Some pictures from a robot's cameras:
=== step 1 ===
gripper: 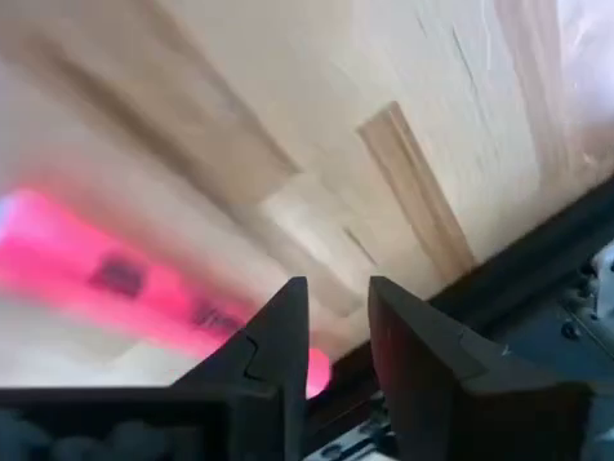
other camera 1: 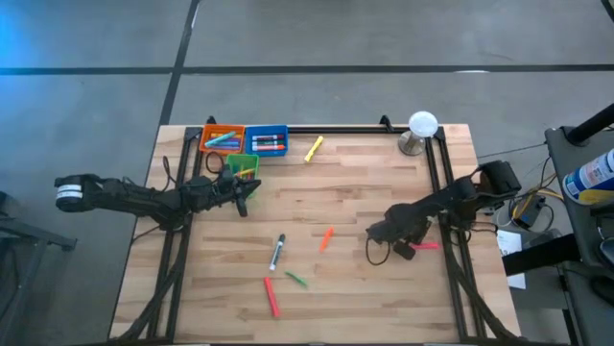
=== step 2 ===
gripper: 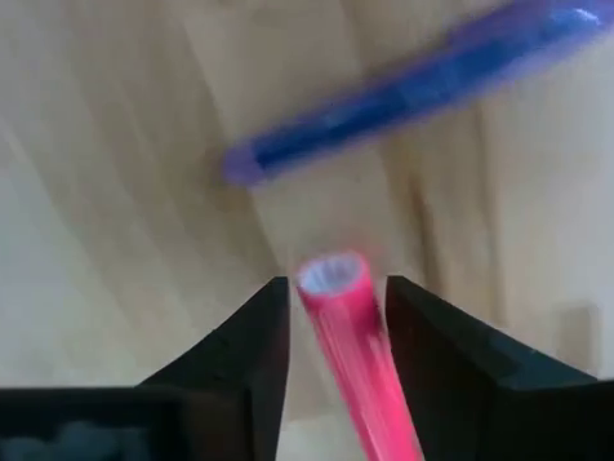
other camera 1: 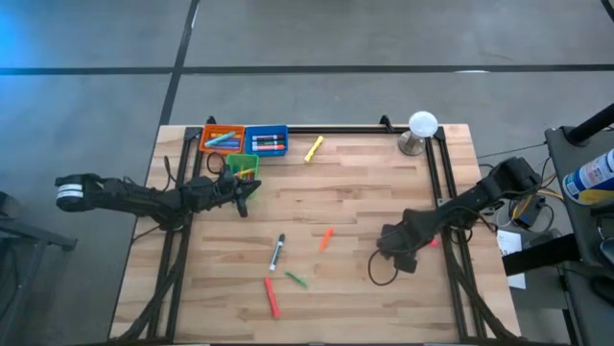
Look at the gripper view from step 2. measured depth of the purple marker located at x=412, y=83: 8.6 cm
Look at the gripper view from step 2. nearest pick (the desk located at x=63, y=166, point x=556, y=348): the desk located at x=63, y=166
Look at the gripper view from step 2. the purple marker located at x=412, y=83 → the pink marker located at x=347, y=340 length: 6.2 cm
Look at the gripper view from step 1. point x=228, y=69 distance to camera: 7.9 cm
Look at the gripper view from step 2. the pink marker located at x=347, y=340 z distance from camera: 10.5 cm
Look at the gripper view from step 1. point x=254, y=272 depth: 11.6 cm
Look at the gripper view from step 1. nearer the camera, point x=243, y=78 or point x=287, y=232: point x=243, y=78
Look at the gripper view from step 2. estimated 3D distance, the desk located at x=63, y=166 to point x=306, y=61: 5.8 cm
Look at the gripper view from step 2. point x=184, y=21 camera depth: 8.3 cm
